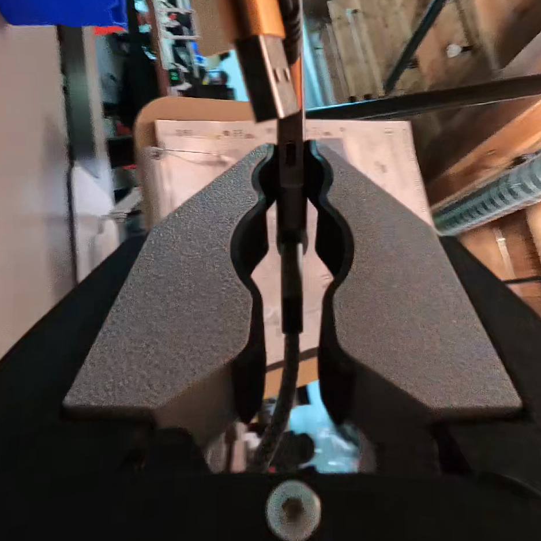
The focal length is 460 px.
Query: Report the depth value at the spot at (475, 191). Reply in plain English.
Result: As far as I can tell, the spot at (475, 191) is 3353 mm from the camera.
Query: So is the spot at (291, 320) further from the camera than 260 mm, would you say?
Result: nope
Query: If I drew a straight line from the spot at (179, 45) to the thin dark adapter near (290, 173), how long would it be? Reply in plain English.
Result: distance from the spot at (179, 45) to the thin dark adapter near (290, 173) is roughly 2645 mm
